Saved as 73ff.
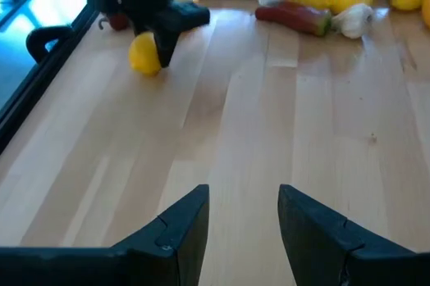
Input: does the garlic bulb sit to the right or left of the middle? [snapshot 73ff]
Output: right
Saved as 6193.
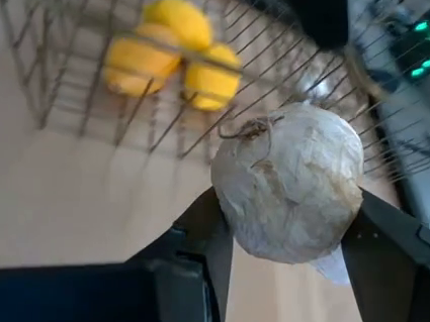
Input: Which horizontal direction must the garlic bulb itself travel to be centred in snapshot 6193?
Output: left
